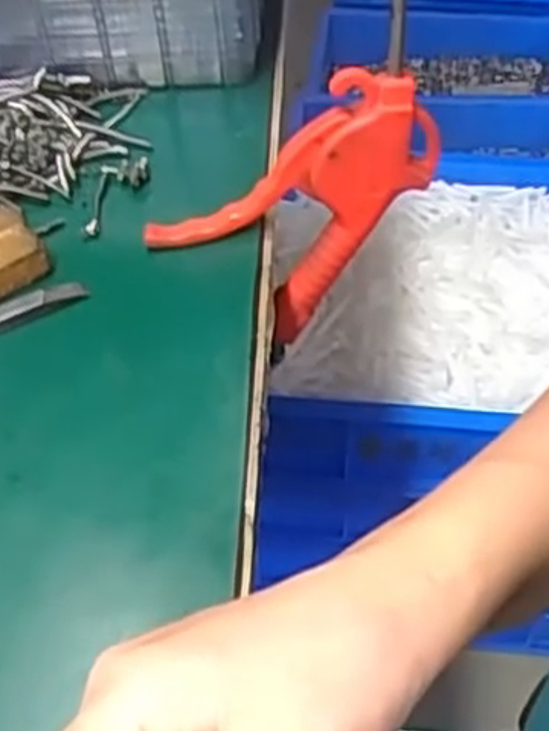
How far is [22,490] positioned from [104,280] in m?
0.104

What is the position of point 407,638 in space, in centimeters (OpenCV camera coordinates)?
(3.2, 6.6, 25.2)

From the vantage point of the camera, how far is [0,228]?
17.53 inches

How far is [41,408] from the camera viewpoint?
0.412m

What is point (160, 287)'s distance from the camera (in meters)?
0.448

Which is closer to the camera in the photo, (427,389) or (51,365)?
(51,365)

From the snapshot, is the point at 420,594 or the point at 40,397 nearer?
the point at 420,594

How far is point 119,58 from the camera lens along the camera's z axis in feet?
1.650

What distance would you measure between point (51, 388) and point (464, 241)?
0.565 meters

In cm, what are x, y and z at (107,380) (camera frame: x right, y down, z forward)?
(-6.7, 0.6, 42.1)

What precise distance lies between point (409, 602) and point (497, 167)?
0.732 meters

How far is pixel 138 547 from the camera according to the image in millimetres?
376

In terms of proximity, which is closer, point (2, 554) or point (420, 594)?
point (420, 594)

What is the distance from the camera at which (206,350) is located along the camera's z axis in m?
0.430

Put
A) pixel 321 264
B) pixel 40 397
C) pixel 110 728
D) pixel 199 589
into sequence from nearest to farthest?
pixel 110 728 → pixel 199 589 → pixel 40 397 → pixel 321 264

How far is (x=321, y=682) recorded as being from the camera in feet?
0.787

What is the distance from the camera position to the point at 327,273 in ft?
1.553

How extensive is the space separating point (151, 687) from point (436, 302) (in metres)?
0.660

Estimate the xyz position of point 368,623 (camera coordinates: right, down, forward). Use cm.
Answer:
(2.2, 6.2, 25.0)

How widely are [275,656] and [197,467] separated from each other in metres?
0.161

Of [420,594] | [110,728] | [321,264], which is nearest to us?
[110,728]

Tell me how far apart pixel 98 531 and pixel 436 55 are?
1.332 meters

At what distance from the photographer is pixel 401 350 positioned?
0.837 meters
